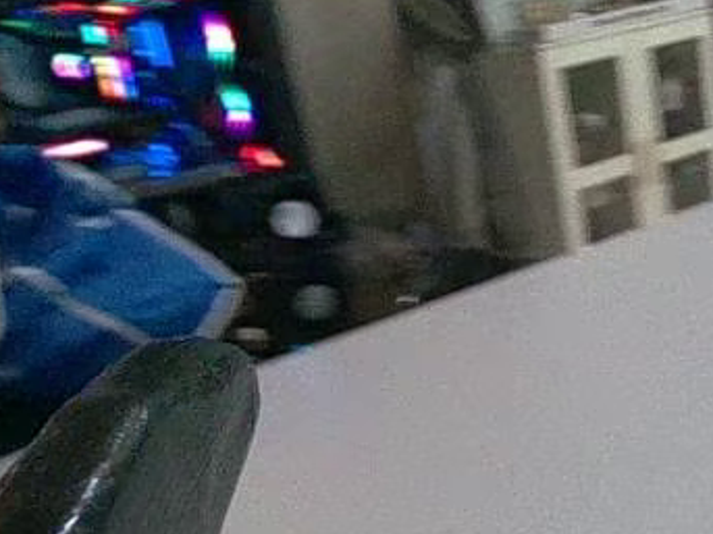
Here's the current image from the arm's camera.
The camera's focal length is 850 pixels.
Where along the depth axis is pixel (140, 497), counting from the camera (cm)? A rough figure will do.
7 cm

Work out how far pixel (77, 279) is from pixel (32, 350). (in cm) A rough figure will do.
8 cm

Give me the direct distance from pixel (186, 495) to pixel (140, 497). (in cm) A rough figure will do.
1 cm

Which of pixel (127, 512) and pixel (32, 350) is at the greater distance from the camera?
Pixel (32, 350)

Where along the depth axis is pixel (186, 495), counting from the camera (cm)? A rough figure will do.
8 cm

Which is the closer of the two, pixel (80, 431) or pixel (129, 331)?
Pixel (80, 431)

